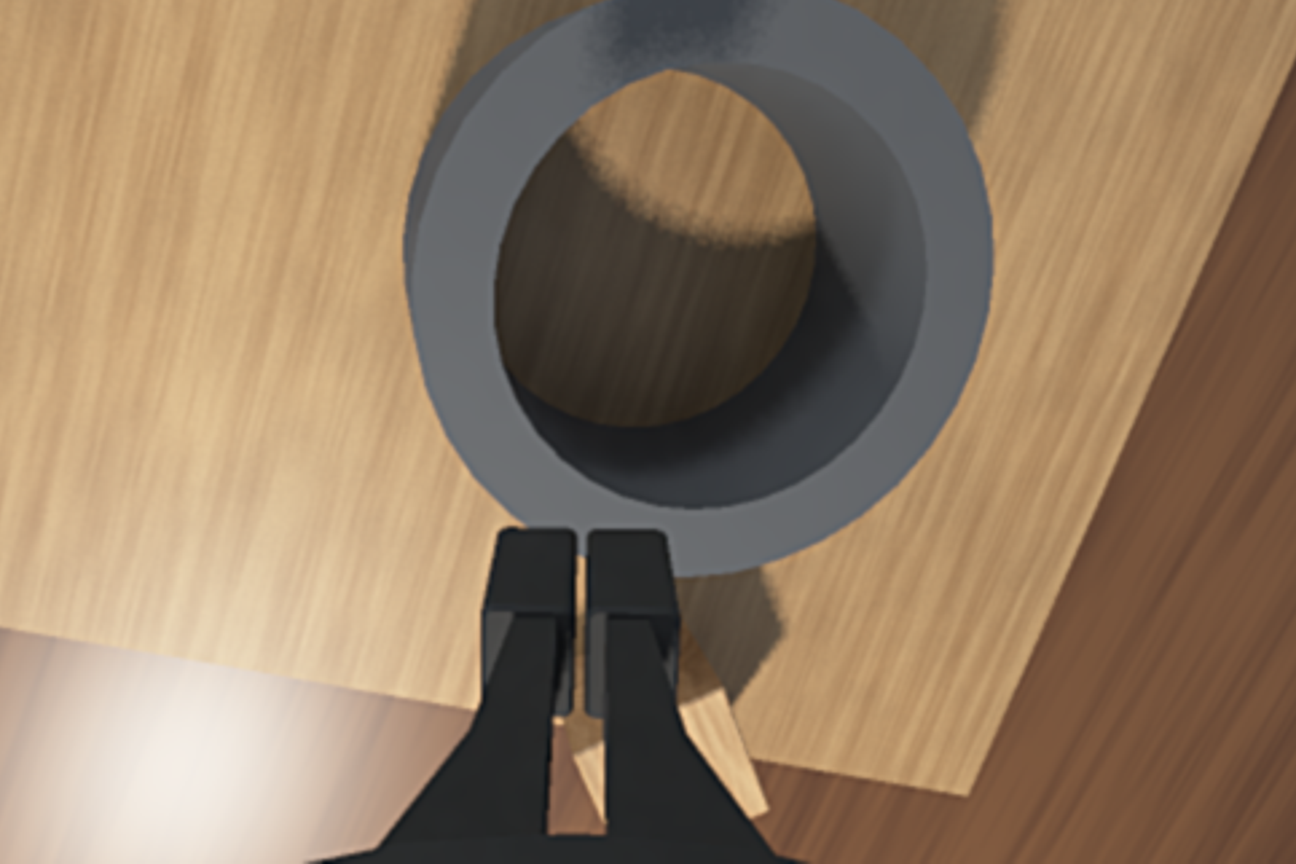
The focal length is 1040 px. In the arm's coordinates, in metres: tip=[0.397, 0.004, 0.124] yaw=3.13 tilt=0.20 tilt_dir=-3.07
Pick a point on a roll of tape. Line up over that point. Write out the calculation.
Roll of tape: pixel (846, 339)
Where the gripper would land: (512, 418)
Error right in the image ≈ 0.070 m
Error up in the image ≈ 0.006 m
Image right, in the arm's axes = (cos(yaw), sin(yaw)) = (cos(3.13), sin(3.13)) = (-1.000, 0.012)
Image up, in the arm's axes = (-sin(yaw), cos(yaw)) = (-0.012, -1.000)
Move = error right × image right + error up × image up = 0.070 × (-1.000, 0.012) + 0.006 × (-0.012, -1.000) = (-0.070, -0.005) m
Target = tip + move = (0.397, 0.004) + (-0.070, -0.005) = (0.327, -0.001) m
Length of the move = √((-0.070)² + (-0.005)²) = 0.070 m
Lined up already (within 0.02 m)? 0.070 ≥ 0.02, so no
